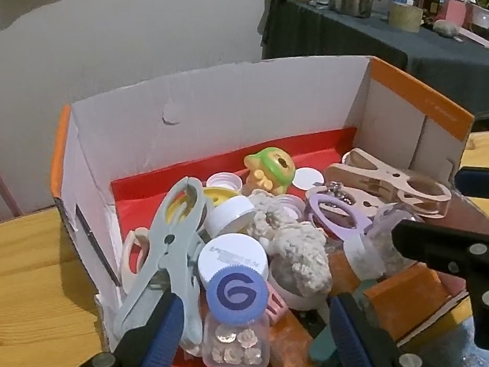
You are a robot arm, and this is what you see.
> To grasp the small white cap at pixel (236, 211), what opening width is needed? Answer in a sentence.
The estimated width of the small white cap at pixel (236, 211) is 0.7 inches.
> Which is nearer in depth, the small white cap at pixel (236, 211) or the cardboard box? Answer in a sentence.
Weighing the small white cap at pixel (236, 211) against the cardboard box for camera distance, the nearer is the small white cap.
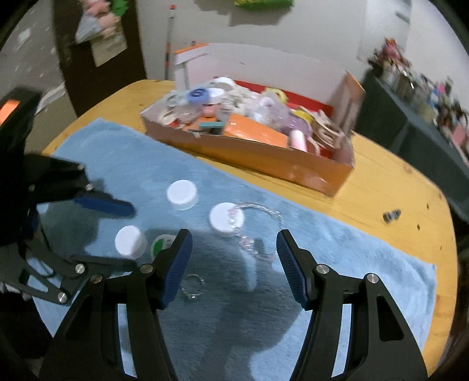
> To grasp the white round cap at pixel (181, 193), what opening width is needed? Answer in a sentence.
The estimated width of the white round cap at pixel (181, 193) is 1.2 inches.
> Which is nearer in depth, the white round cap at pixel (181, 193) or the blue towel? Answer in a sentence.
Weighing the white round cap at pixel (181, 193) against the blue towel for camera distance, the nearer is the blue towel.
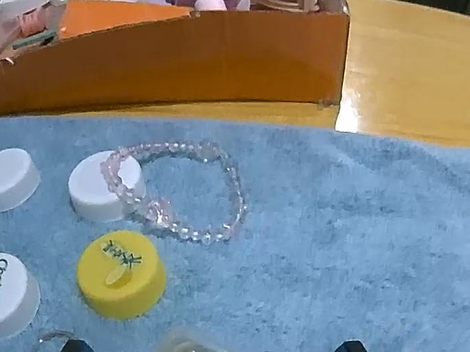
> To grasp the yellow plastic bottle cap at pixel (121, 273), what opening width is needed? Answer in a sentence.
The estimated width of the yellow plastic bottle cap at pixel (121, 273) is 1.1 inches.
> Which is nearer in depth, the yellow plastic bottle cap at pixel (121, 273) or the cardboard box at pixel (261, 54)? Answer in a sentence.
Weighing the yellow plastic bottle cap at pixel (121, 273) against the cardboard box at pixel (261, 54) for camera distance, the nearer is the yellow plastic bottle cap.
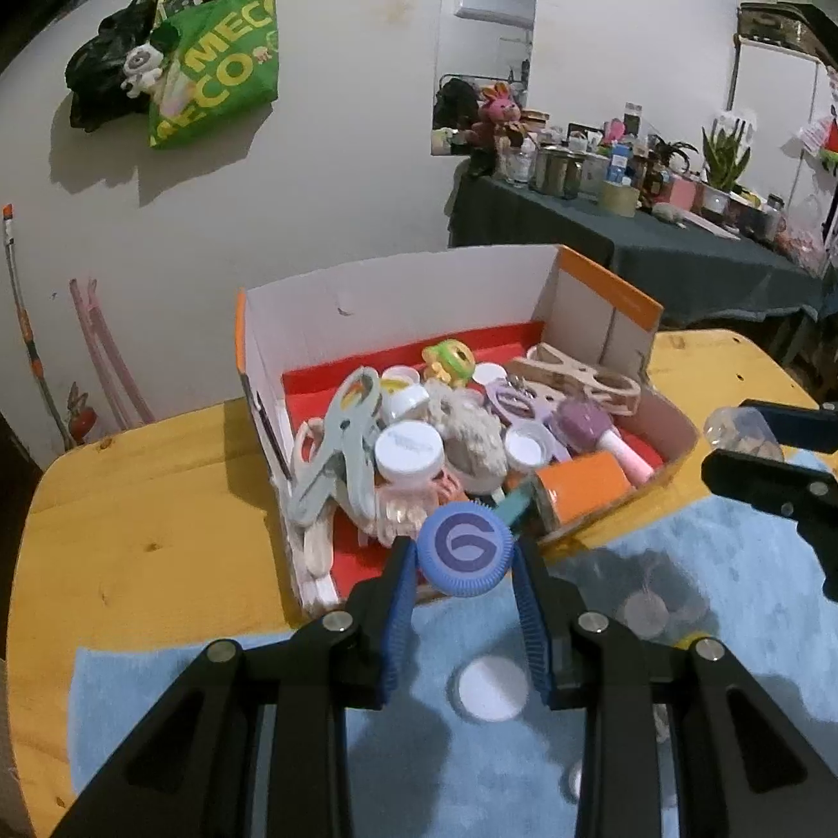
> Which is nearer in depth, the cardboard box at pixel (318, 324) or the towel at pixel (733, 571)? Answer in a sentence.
Weighing the cardboard box at pixel (318, 324) against the towel at pixel (733, 571) for camera distance, the nearer is the towel.
